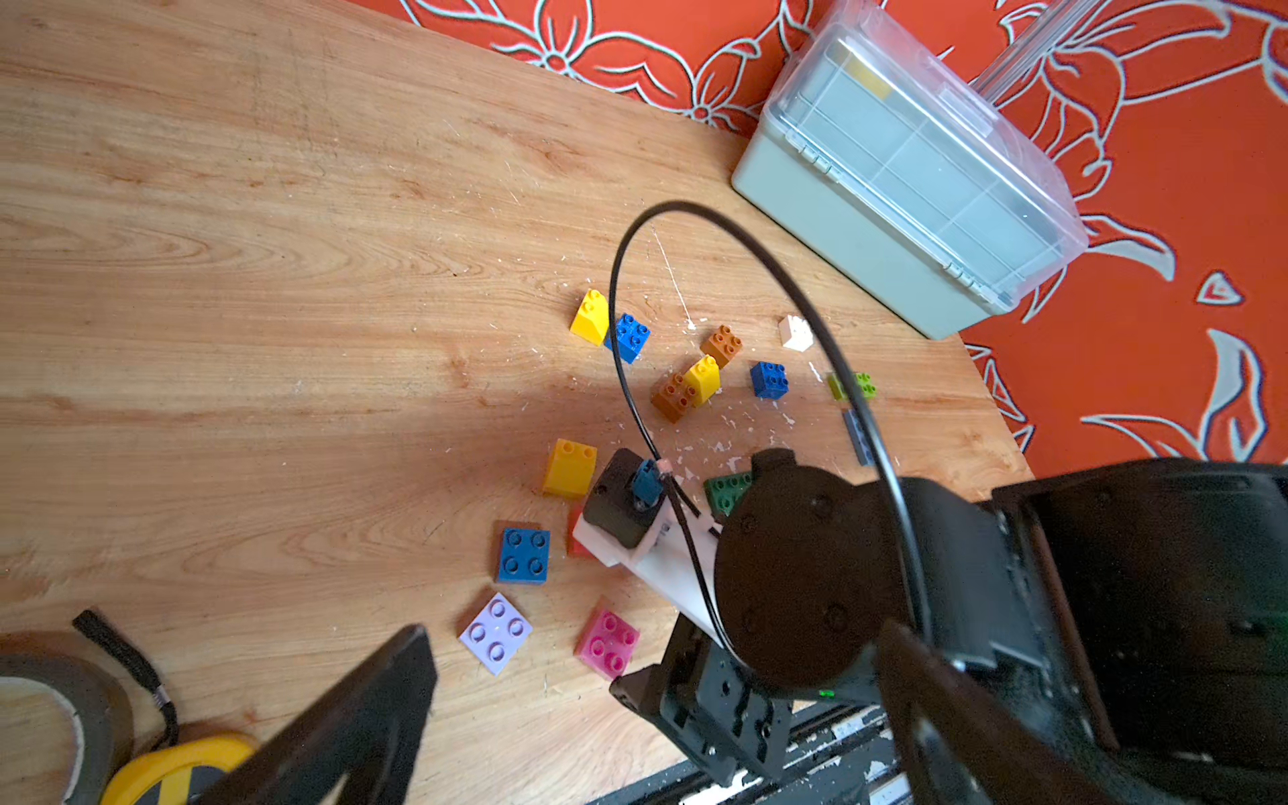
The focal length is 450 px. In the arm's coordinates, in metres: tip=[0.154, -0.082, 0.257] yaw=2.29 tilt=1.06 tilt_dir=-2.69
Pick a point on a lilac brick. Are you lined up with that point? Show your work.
Lilac brick: pixel (498, 630)
Going straight down, the gripper lands at: (492, 662)
Gap right in the picture: about 0.001 m
Gap up in the picture: about 0.016 m
Picture right, in the arm's axes = (cos(yaw), sin(yaw)) = (cos(2.29), sin(2.29)) = (-0.659, 0.752)
Picture up, in the arm's axes = (-sin(yaw), cos(yaw)) = (-0.752, -0.659)
Move = gap right * picture right + gap up * picture up = 0.001 * (-0.659, 0.752) + 0.016 * (-0.752, -0.659) = (-0.013, -0.010) m
Target = tip + move = (0.154, -0.082) + (-0.013, -0.010) = (0.141, -0.092) m
Length of the move = sqrt((-0.013)^2 + (-0.010)^2) = 0.016 m
Lined up (within 0.02 m)? 0.016 < 0.02, so yes
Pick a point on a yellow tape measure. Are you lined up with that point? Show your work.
Yellow tape measure: pixel (163, 778)
Going straight down, the gripper lands at: (492, 662)
Gap right in the picture: about -0.135 m
Gap up in the picture: about -0.043 m
Picture right, in the arm's axes = (cos(yaw), sin(yaw)) = (cos(2.29), sin(2.29)) = (-0.659, 0.752)
Picture up, in the arm's axes = (-sin(yaw), cos(yaw)) = (-0.752, -0.659)
Move = gap right * picture right + gap up * picture up = -0.135 * (-0.659, 0.752) + (-0.043) * (-0.752, -0.659) = (0.121, -0.073) m
Target = tip + move = (0.154, -0.082) + (0.121, -0.073) = (0.275, -0.155) m
Length of the move = sqrt(0.121^2 + (-0.073)^2) = 0.141 m
Lined up (within 0.02 m)? 0.141 >= 0.02, so no
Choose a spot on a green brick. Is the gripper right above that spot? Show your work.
Green brick: pixel (718, 490)
Going straight down, the gripper lands at: (492, 662)
Gap right in the picture: about 0.177 m
Gap up in the picture: about 0.127 m
Picture right, in the arm's axes = (cos(yaw), sin(yaw)) = (cos(2.29), sin(2.29)) = (-0.659, 0.752)
Picture up, in the arm's axes = (-sin(yaw), cos(yaw)) = (-0.752, -0.659)
Move = gap right * picture right + gap up * picture up = 0.177 * (-0.659, 0.752) + 0.127 * (-0.752, -0.659) = (-0.212, 0.049) m
Target = tip + move = (0.154, -0.082) + (-0.212, 0.049) = (-0.058, -0.033) m
Length of the move = sqrt((-0.212)^2 + 0.049^2) = 0.218 m
Lined up (within 0.02 m)? 0.218 >= 0.02, so no
